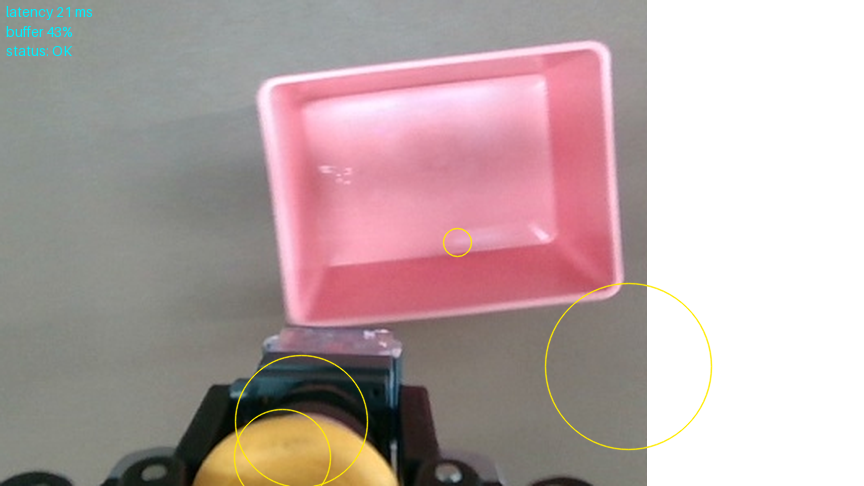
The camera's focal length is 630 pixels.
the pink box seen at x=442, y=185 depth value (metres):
0.333
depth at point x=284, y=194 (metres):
0.269
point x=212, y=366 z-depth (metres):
0.368
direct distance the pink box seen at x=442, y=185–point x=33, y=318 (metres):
0.242
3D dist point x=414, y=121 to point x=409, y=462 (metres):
0.229
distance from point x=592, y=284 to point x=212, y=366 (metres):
0.210
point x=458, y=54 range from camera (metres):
0.319
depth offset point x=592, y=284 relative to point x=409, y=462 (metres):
0.155
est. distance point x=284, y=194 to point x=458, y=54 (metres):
0.127
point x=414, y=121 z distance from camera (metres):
0.326
